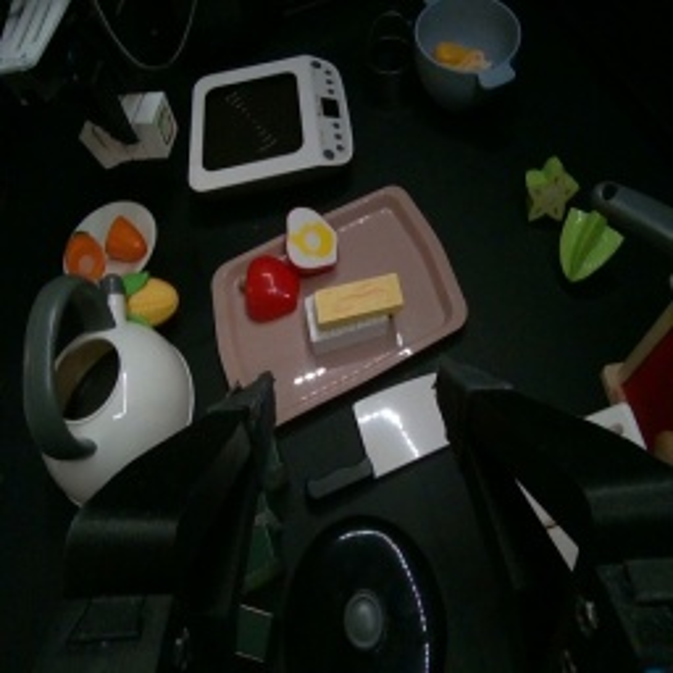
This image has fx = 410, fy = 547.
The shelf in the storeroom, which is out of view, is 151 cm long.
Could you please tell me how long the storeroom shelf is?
151 cm
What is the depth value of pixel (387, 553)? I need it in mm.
291 mm
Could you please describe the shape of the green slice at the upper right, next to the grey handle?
The upper green slice is shaped like a five-pointed star.
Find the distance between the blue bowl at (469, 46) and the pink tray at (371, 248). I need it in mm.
286 mm
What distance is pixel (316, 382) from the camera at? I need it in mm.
395 mm
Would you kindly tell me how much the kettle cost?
I'm sorry, but I can't tell the kettle's price from a photo.
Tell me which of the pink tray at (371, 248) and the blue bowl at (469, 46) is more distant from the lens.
the blue bowl
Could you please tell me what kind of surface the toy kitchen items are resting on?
A dark, black surface
